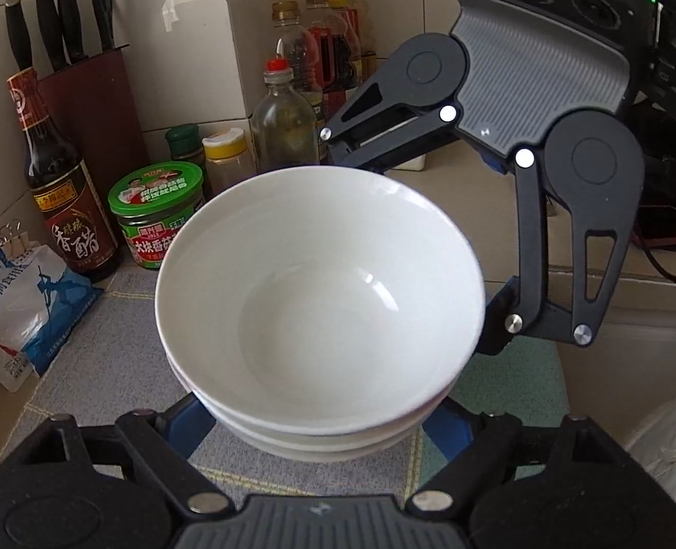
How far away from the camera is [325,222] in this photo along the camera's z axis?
6.29 inches

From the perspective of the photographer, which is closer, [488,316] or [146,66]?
[488,316]

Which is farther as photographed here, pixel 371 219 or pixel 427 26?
pixel 427 26

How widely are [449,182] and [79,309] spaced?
451 millimetres

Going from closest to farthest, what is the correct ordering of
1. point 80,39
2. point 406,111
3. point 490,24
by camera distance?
point 490,24 < point 406,111 < point 80,39

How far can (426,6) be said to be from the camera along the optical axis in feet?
2.074

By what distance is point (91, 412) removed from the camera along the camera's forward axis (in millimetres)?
235

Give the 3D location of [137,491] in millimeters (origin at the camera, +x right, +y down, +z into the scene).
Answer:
(-37, 40, 56)

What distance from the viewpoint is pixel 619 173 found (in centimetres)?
10.4

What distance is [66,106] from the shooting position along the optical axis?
0.951ft

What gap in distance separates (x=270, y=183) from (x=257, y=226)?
18mm

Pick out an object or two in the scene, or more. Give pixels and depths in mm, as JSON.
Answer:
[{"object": "blue-and-white salt bag", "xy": [12, 304], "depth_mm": 252}, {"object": "dark vinegar bottle", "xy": [63, 196], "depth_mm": 294}, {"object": "knife block", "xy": [88, 105], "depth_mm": 313}, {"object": "green-lidded jar", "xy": [155, 211], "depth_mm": 322}]

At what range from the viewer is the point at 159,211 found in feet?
1.071

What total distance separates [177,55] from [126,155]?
0.437ft

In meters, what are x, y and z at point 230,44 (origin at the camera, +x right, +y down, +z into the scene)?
(-0.112, -0.252, 0.349)

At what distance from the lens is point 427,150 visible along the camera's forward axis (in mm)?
165

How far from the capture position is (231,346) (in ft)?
0.438

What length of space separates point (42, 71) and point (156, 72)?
15.6cm
